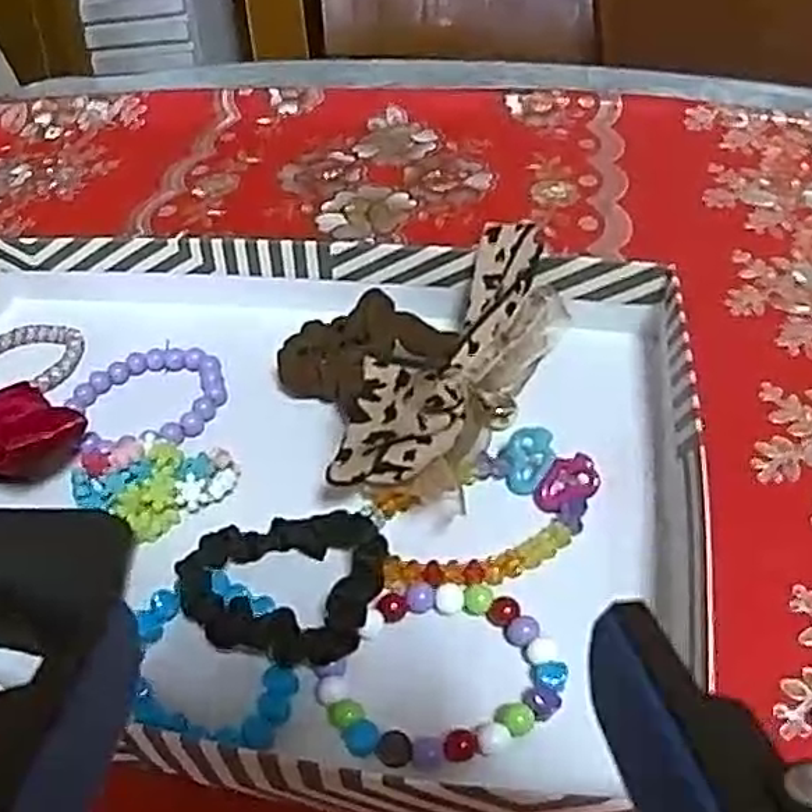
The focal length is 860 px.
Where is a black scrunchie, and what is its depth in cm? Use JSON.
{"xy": [273, 635], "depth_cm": 25.0}
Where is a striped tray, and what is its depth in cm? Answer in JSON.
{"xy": [351, 787], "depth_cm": 19.2}
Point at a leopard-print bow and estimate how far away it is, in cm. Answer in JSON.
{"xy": [412, 428], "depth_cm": 27.9}
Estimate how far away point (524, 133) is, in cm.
52.2
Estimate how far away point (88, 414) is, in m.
0.347
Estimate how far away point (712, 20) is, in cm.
83.5
